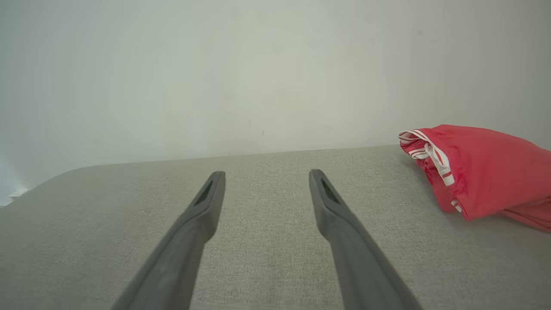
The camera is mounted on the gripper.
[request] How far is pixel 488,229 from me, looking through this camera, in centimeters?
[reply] 23.2
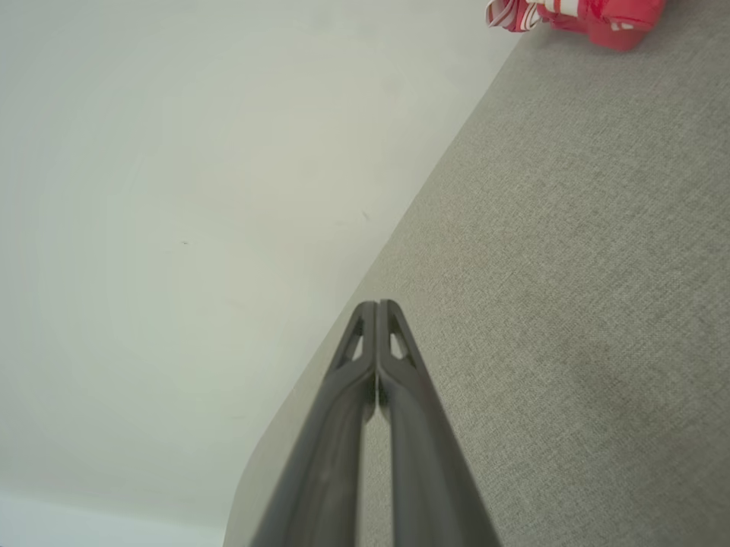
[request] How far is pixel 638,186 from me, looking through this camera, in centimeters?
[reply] 18.5
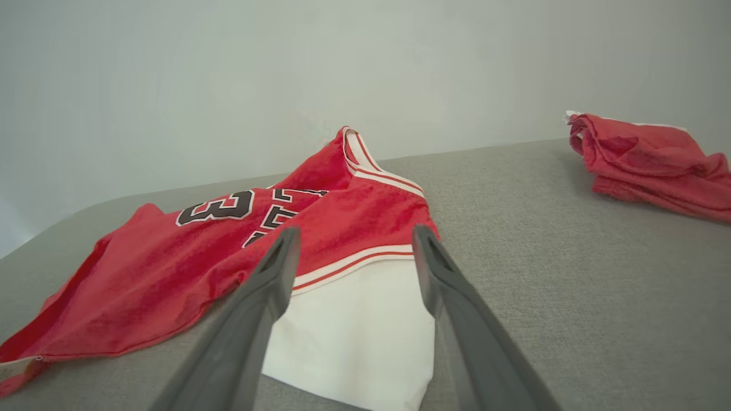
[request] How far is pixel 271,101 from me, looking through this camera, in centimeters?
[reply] 59.9
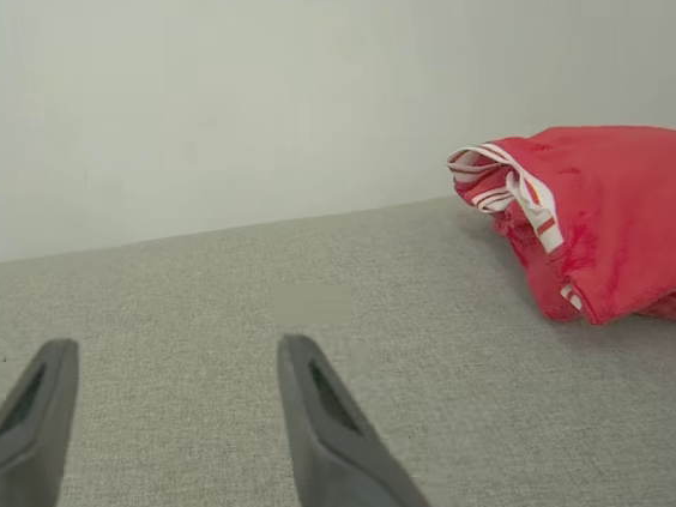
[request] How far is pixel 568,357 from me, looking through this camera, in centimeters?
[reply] 31.5
